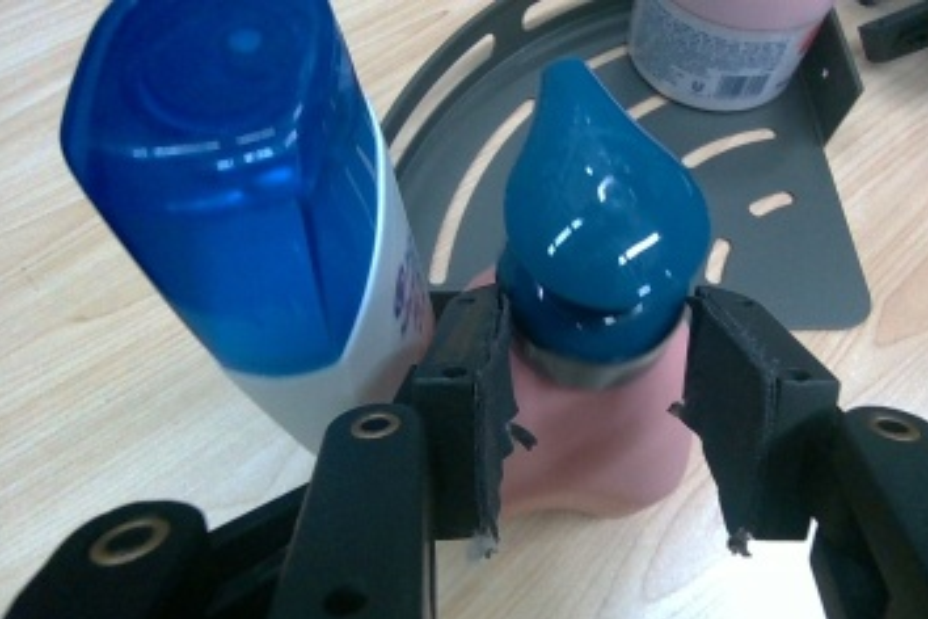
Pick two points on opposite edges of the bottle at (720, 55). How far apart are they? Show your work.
Actual size ≈ 8.5 cm
Opposite edges: (630, 55), (803, 55)
Apparent size = 803 − 630 = 173 px
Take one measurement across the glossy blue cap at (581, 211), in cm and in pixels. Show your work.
Actual size ≈ 3.3 cm
Opposite edges: (506, 187), (703, 251)
Apparent size = √((703 − 506)² + (251 − 187)²) = 207 px
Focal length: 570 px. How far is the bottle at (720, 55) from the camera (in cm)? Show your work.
Depth = focal length × actual size / apparent size = 570 × 8.5 / 173 = 28.0 cm
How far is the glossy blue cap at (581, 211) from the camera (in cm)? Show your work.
Depth = focal length × actual size / apparent size = 570 × 3.3 / 207 = 9.1 cm
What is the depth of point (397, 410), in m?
0.076
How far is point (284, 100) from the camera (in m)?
0.072
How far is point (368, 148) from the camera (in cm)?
9.0
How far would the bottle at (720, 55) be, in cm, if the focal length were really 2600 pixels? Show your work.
Depth = focal length × actual size / apparent size = 2600 × 8.5 / 173 = 127.7 cm
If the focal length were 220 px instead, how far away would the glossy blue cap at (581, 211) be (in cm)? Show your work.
Depth = focal length × actual size / apparent size = 220 × 3.3 / 207 = 3.5 cm
